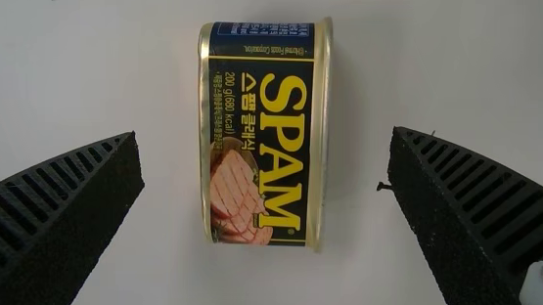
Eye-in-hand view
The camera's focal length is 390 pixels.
How long is the can from one end to the other?

0.091 metres.

For a two-finger grasp, how wide is the can?

0.051 metres.

